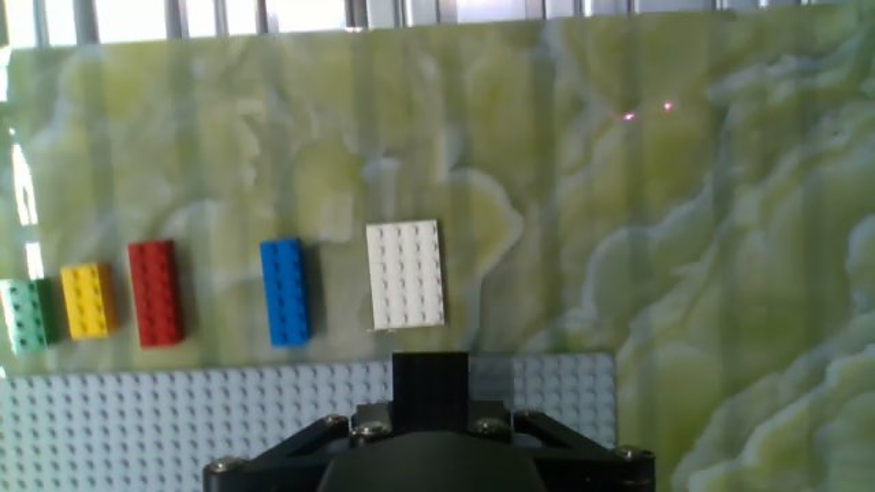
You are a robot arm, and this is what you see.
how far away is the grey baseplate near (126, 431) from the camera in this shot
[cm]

28.4 cm

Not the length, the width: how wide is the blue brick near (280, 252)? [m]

0.017 m

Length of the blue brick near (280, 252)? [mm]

46 mm

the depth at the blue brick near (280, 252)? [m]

0.272 m

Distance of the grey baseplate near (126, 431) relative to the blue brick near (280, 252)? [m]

0.111 m

